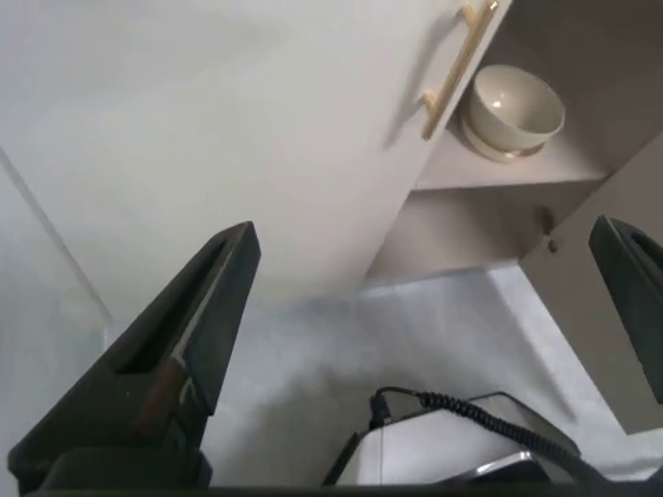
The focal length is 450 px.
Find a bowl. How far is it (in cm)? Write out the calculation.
Location: (515, 111)
Edges: (468, 99), (562, 123)
Size in the image = sqrt((562 - 468)^2 + (123 - 99)^2) = 97 px
Physical size: about 14.7 cm
Distance from the camera = focal length * physical size / size in the image = 450 * 14.7 / 97 = 68.2 cm
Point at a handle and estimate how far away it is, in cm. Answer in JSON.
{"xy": [437, 102], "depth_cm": 42.8}
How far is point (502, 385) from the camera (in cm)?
96.0
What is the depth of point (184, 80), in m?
0.334
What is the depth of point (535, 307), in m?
1.087
